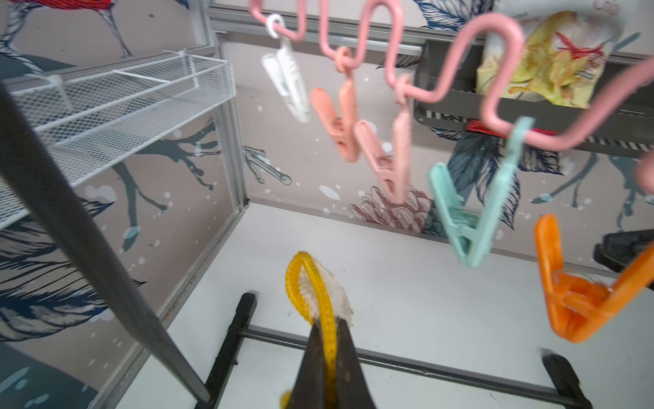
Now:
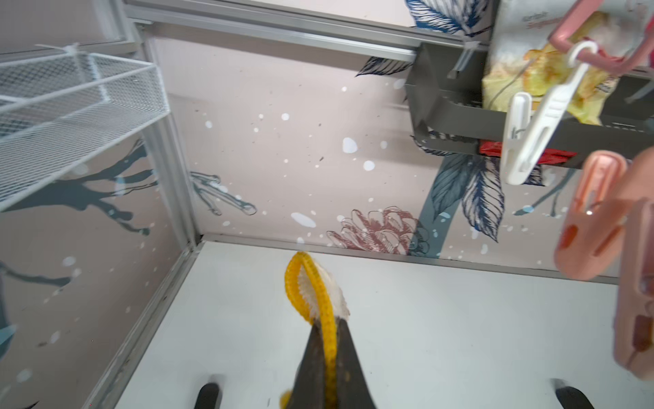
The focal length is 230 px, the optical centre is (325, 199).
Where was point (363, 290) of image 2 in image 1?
[374, 254]
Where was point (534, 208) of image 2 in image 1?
[553, 197]
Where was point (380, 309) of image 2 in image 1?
[387, 269]
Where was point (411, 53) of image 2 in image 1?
[419, 49]
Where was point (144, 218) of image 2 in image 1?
[210, 177]
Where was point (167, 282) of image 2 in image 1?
[222, 229]
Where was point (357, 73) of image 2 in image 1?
[377, 66]
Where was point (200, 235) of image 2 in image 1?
[247, 199]
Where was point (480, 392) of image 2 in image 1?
[466, 343]
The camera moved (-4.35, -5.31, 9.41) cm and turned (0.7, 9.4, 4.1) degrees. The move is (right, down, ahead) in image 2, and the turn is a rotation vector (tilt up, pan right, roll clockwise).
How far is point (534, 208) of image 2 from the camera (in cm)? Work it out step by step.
Match in image 1: (553, 197)
Lens distortion: small
Without the rotation = (553, 197) rotated by (-0.7, -9.4, -4.1) degrees = (488, 187)
Parallax in x = 488 - 534 = -46 px
Pixels from centre = 488 - 325 = 163 px
Depth = (focal length * move right - pixels from centre * move ahead) / parallax = (230 * (-4.35) - 163 * 9.41) / (-46) = (-1000.5 - 1533.83) / (-46) = -2534.33 / (-46) = 55.1 cm
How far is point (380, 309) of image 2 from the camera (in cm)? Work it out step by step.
Match in image 1: (387, 269)
Lens distortion: small, but non-square pixels can throw off triangulation
Estimated depth: about 46.0 cm
